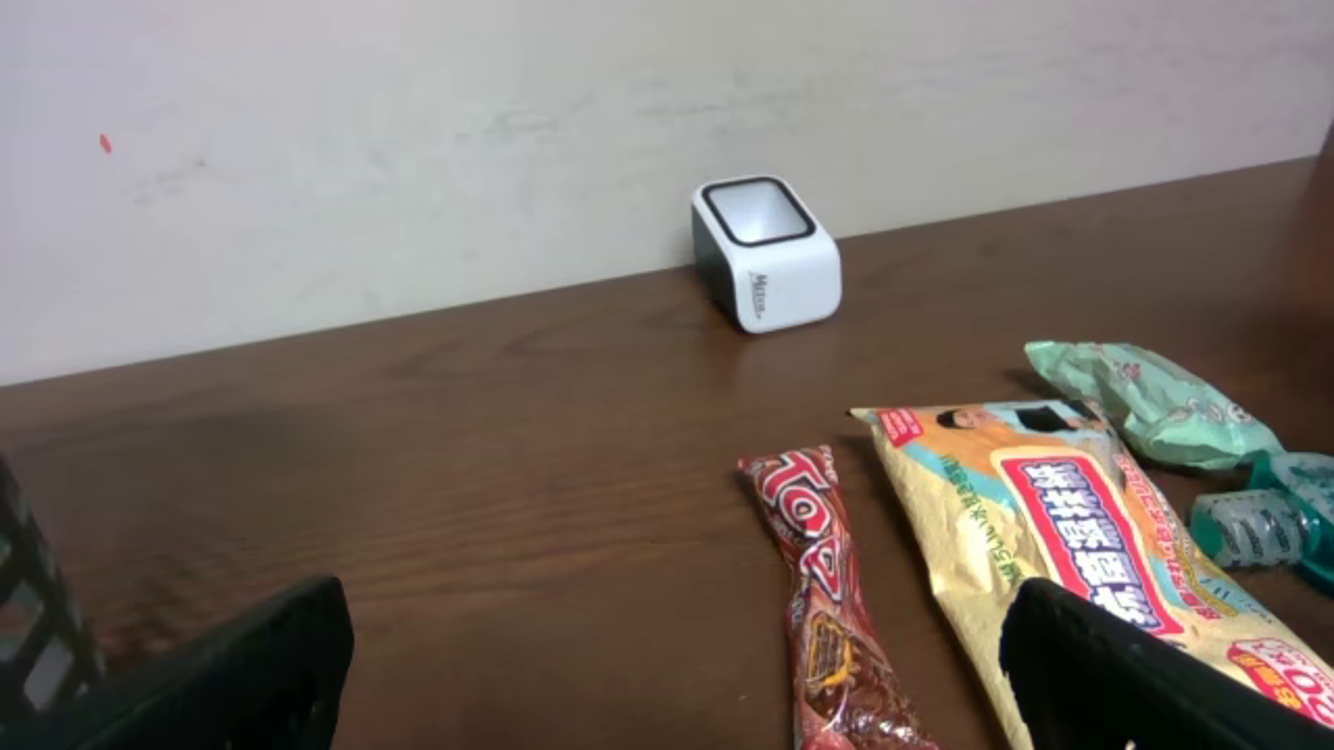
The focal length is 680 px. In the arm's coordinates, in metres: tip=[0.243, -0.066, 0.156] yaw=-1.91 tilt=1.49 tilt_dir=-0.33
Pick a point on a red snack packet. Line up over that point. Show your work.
Red snack packet: pixel (855, 711)
Where the gripper would land: below the image
Error right in the image ≈ 0.057 m
Error up in the image ≈ 0.078 m
Image right, in the arm's axes = (cos(yaw), sin(yaw)) = (cos(-1.91), sin(-1.91)) = (-0.333, -0.943)
Image up, in the arm's axes = (-sin(yaw), cos(yaw)) = (0.943, -0.333)
Move = error right × image right + error up × image up = 0.057 × (-0.333, -0.943) + 0.078 × (0.943, -0.333) = (0.055, -0.080) m
New position = tip + move = (0.243, -0.066) + (0.055, -0.080) = (0.298, -0.146) m
Distance to move = √(0.055² + (-0.080)²) = 0.097 m
Lined up before moving (within 0.02 m)? 0.097 ≥ 0.02, so no
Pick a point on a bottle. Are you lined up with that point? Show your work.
Bottle: pixel (1262, 528)
Where the gripper would land: below the image
Error right in the image ≈ 0.245 m
Error up in the image ≈ 0.150 m
Image right, in the arm's axes = (cos(yaw), sin(yaw)) = (cos(-1.91), sin(-1.91)) = (-0.333, -0.943)
Image up, in the arm's axes = (-sin(yaw), cos(yaw)) = (0.943, -0.333)
Move = error right × image right + error up × image up = 0.245 × (-0.333, -0.943) + 0.150 × (0.943, -0.333) = (0.060, -0.281) m
New position = tip + move = (0.243, -0.066) + (0.060, -0.281) = (0.303, -0.347) m
Distance to move = √(0.060² + (-0.281)²) = 0.287 m
Lined up (within 0.02 m)? 0.287 ≥ 0.02, so no
